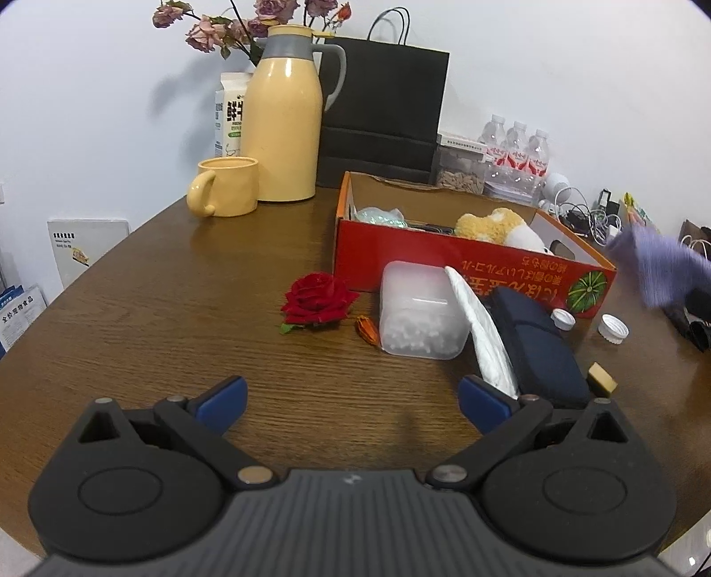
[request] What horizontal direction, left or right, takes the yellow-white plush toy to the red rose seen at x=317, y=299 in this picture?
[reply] left
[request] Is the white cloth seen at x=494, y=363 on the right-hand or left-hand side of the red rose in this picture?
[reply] right
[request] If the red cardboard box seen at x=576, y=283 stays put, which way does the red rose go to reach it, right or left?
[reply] right
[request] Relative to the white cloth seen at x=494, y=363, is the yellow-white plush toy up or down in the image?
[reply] up
